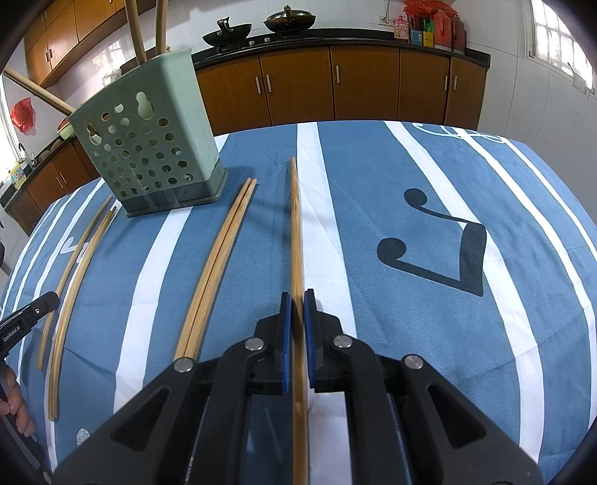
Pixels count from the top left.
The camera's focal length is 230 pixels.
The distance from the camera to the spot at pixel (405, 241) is 0.15 m.
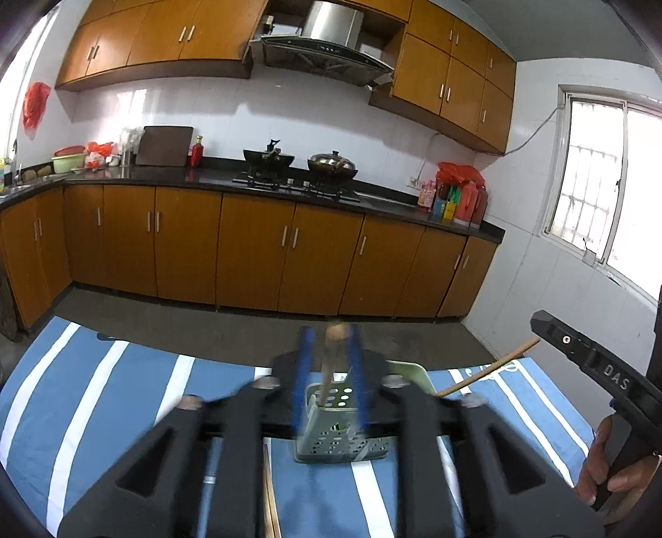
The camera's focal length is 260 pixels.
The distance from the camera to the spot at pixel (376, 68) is 1.13 m.
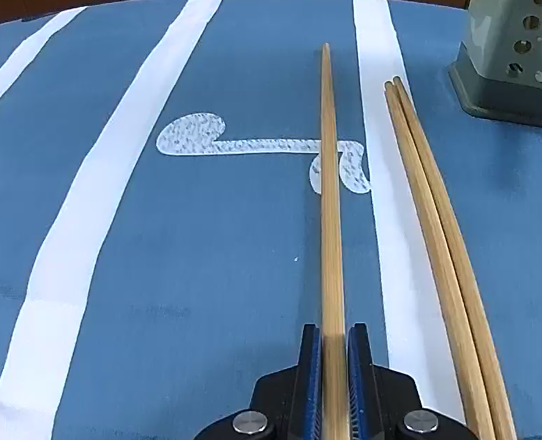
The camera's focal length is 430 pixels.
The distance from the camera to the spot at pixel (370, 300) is 0.14 m.
